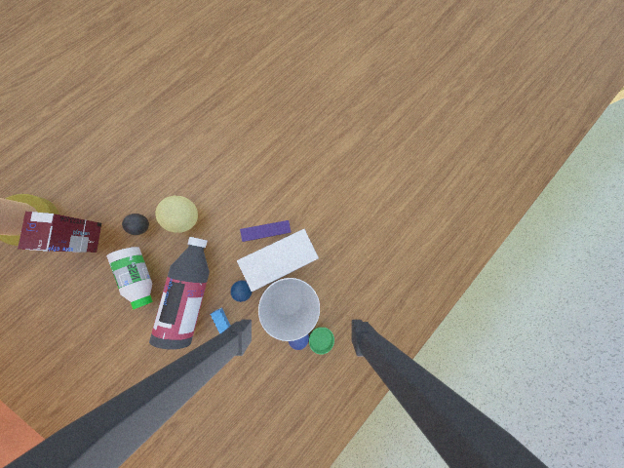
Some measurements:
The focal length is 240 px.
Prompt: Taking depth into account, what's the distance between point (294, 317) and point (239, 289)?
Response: 4.7 inches

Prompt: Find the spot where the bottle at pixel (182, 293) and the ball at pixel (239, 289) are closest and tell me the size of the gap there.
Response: 1.7 inches

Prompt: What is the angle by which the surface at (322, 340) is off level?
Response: 0 deg

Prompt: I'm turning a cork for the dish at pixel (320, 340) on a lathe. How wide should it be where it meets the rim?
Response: 1.9 inches

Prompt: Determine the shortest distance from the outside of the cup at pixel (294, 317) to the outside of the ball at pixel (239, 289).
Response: 1.2 inches

